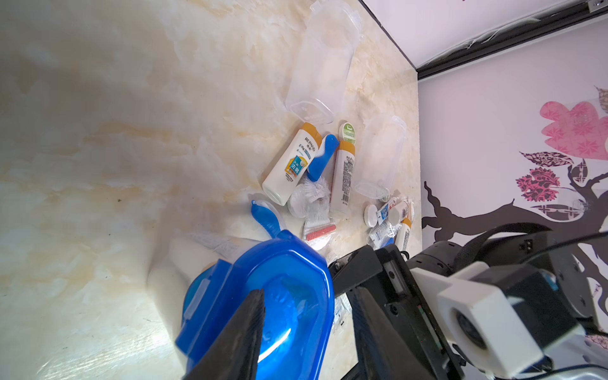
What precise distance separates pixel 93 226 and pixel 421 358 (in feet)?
0.873

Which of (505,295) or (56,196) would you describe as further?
(56,196)

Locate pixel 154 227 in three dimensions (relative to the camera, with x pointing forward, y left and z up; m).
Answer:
(0.191, 0.137, -0.038)

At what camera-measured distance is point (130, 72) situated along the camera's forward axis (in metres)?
0.183

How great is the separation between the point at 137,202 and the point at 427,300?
0.254 m

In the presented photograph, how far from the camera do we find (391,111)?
1.872ft

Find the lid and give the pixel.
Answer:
(289, 279)

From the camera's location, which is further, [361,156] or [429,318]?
[361,156]

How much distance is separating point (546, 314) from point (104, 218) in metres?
0.284

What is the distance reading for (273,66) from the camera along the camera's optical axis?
0.963 feet

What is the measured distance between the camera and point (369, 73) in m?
0.495

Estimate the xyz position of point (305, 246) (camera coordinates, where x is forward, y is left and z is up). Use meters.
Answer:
(0.130, 0.001, -0.036)

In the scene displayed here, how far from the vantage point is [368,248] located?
18.1cm

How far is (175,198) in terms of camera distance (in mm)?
204

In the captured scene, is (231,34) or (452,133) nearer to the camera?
(231,34)

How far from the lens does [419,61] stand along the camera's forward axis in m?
0.764

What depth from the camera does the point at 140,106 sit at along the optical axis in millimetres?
187

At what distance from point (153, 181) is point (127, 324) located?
0.112m
